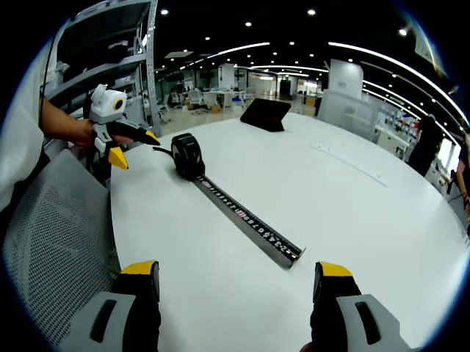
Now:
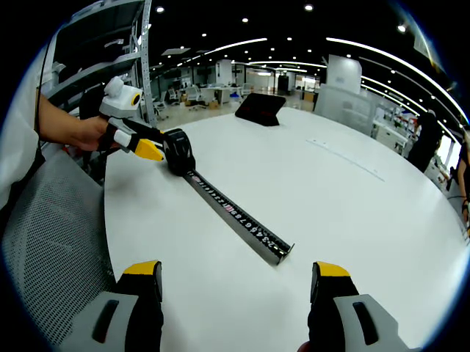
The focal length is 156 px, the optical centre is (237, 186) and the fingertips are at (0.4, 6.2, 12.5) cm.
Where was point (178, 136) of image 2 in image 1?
[188, 141]
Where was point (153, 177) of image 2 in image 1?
[161, 180]
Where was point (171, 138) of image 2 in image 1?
[181, 143]
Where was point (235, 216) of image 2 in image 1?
[247, 222]
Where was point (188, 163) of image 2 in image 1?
[197, 168]
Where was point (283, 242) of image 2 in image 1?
[295, 247]
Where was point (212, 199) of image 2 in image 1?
[224, 204]
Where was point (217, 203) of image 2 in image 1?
[229, 208]
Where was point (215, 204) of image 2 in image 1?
[227, 209]
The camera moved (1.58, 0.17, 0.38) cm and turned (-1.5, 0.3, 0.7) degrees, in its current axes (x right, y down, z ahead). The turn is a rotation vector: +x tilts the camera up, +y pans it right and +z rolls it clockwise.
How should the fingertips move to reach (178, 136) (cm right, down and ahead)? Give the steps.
In image 1: (188, 141)
Lens distortion: small
With the camera's turn undone = (188, 141) rotated by (1.5, -0.3, -0.7) degrees = (186, 137)
Parallax in x = 186 - 178 = 8 px, too small to triangulate
Depth ≈ 27.7 cm
Right of the camera ≈ -11.5 cm
Down from the camera ≈ -9.7 cm
Offset = (right, down, depth) - fingertips = (-11.5, -9.7, 27.7) - (0.4, 6.2, 12.5) = (-11.9, -15.9, 15.2) cm
Between the fingers? no
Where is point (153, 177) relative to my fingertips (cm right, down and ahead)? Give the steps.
In image 1: (161, 180)
Lens distortion: small
With the camera's turn undone = (161, 180) rotated by (1.5, -0.3, -0.7) degrees = (160, 177)
Parallax in x = 160 - 153 = 7 px, too small to triangulate
Depth ≈ 29.8 cm
Right of the camera ≈ -18.0 cm
Down from the camera ≈ -2.0 cm
Offset = (right, down, depth) - fingertips = (-18.0, -2.0, 29.8) - (0.4, 6.2, 12.5) = (-18.4, -8.2, 17.3) cm
Between the fingers? no
